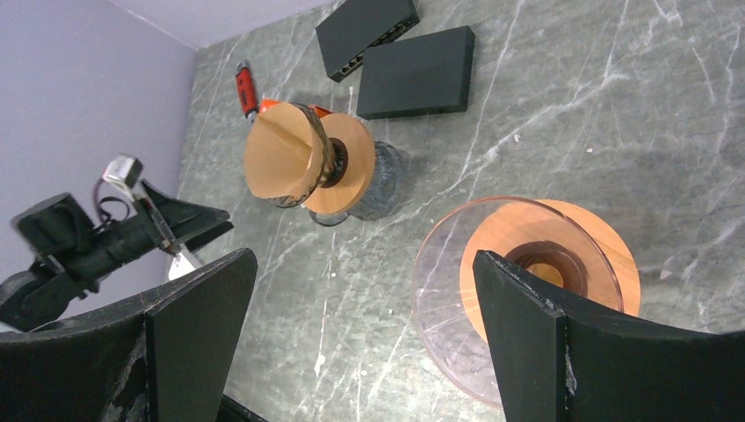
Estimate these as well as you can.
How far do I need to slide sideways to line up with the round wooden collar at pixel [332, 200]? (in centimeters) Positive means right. -4.9
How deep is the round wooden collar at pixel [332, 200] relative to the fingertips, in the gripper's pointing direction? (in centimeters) 21.0
